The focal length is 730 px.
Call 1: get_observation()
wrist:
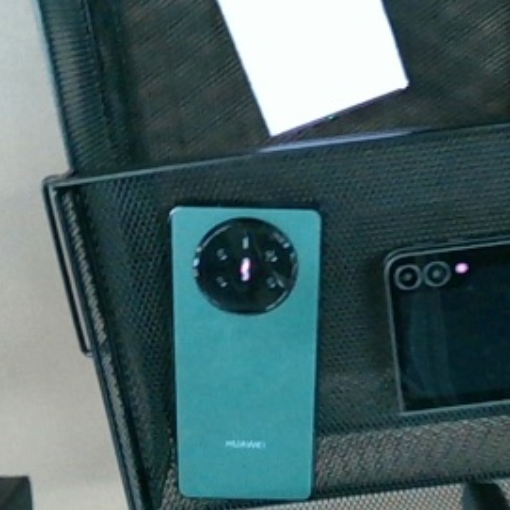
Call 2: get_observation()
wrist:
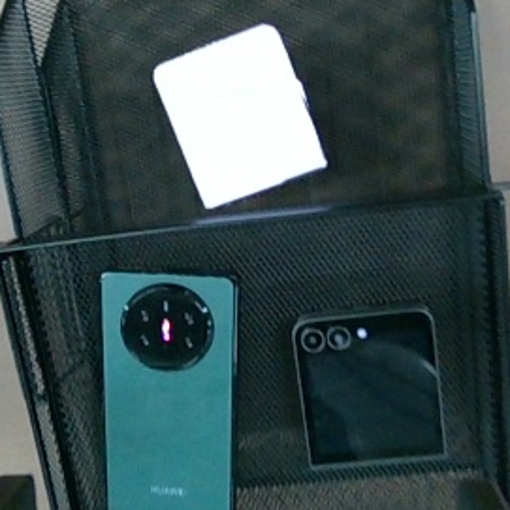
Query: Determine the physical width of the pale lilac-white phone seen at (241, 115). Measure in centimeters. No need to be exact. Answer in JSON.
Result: {"value_cm": 8}
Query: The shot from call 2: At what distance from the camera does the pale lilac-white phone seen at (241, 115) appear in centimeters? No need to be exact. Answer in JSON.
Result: {"value_cm": 40}
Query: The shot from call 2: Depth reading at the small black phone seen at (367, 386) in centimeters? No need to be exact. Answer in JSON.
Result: {"value_cm": 38}
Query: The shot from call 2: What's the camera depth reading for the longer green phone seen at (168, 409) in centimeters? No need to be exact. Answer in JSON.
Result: {"value_cm": 38}
